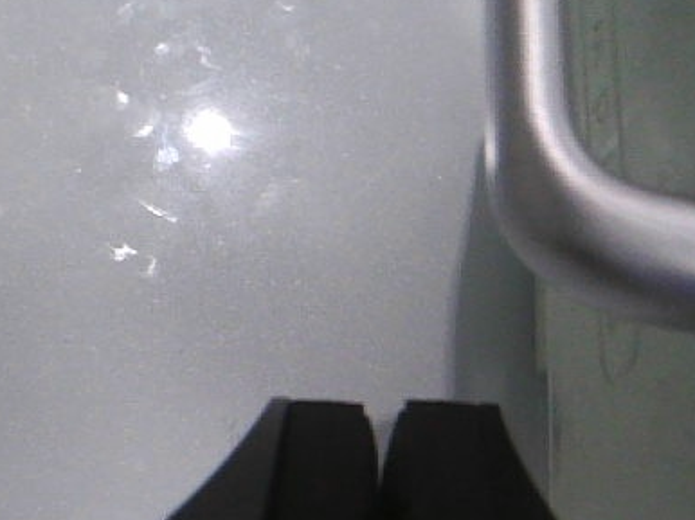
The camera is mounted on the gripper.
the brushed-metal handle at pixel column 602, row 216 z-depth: 13.5 centimeters
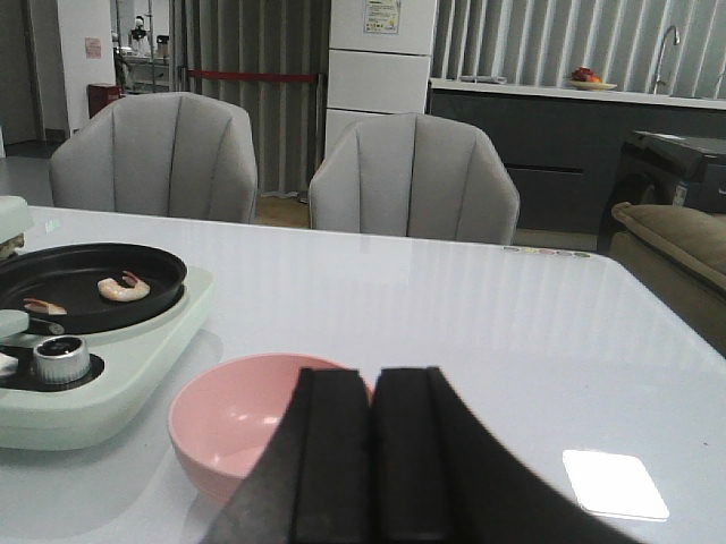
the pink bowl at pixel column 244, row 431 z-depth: 41.0 centimeters
